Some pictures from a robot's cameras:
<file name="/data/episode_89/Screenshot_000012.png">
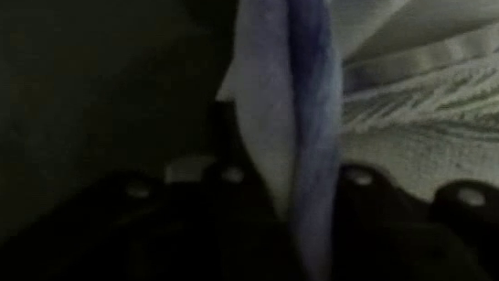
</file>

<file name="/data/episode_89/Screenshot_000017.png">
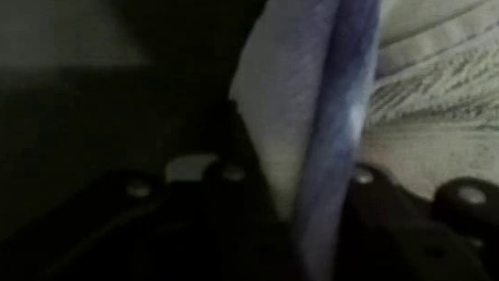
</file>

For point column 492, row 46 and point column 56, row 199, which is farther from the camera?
point column 56, row 199
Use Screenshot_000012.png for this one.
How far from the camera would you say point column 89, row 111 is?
190 millimeters
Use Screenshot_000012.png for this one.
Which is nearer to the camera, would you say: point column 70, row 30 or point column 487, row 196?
point column 487, row 196
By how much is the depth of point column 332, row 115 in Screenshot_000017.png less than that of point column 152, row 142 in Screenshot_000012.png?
63 millimeters
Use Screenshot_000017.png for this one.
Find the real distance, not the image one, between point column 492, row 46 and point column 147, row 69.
80 millimeters
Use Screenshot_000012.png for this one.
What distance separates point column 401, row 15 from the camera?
144 millimeters
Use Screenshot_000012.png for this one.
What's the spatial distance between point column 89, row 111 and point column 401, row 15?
92 millimeters
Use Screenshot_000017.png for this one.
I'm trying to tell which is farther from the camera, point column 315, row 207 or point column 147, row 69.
point column 147, row 69
